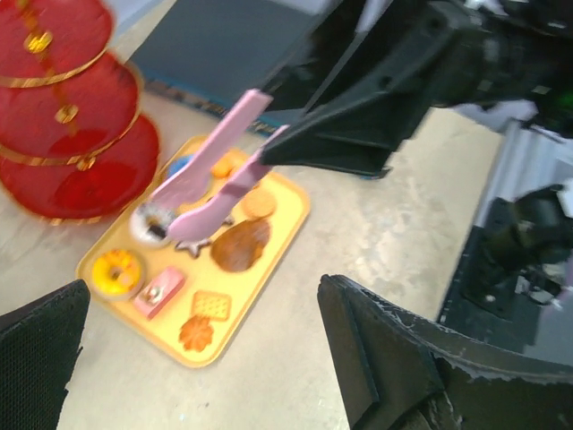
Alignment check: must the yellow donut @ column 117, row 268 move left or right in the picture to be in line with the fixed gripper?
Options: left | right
right
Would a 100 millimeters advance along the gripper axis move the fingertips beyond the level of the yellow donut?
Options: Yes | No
No
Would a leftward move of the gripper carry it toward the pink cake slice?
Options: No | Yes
Yes
